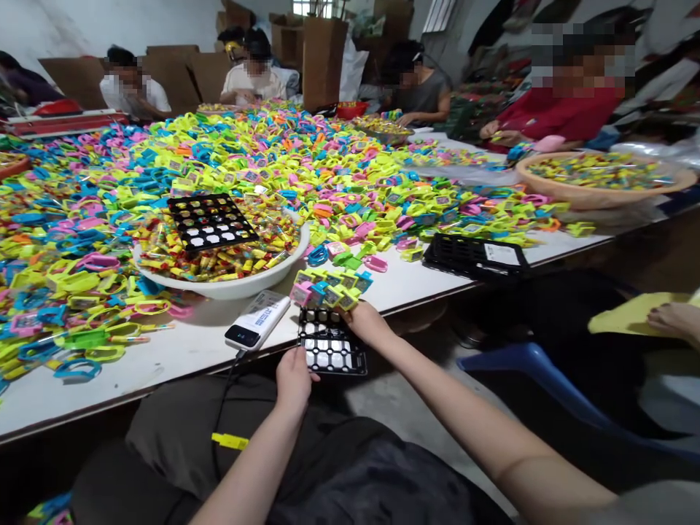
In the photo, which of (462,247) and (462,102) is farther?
(462,102)

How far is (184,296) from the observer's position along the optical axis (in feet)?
1.346

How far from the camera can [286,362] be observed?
368mm

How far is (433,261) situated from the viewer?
0.634 m

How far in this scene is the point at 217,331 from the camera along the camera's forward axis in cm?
39.9

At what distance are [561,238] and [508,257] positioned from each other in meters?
0.344

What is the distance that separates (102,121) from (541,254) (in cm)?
177.2

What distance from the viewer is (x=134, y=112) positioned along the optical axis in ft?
4.527

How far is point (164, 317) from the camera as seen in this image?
0.390 m

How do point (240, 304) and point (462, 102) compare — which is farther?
point (462, 102)

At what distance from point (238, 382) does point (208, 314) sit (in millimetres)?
173

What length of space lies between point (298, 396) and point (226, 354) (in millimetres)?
156

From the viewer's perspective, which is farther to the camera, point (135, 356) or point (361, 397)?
point (361, 397)

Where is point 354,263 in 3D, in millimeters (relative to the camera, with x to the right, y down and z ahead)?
(6, 5, 590)

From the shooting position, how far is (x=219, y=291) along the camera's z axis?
16.62 inches

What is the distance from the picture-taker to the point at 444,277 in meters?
0.620

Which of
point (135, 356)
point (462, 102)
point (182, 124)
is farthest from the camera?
point (462, 102)

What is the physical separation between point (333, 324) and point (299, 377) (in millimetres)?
140

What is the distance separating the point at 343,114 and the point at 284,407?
2396 mm

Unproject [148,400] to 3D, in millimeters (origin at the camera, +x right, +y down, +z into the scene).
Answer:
(-284, 264, 271)

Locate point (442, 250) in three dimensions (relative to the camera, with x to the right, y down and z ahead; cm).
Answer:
(20.9, -3.9, 61.0)

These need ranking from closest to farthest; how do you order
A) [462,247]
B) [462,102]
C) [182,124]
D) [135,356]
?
1. [135,356]
2. [462,247]
3. [182,124]
4. [462,102]

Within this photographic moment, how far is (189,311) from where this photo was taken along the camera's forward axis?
397 mm
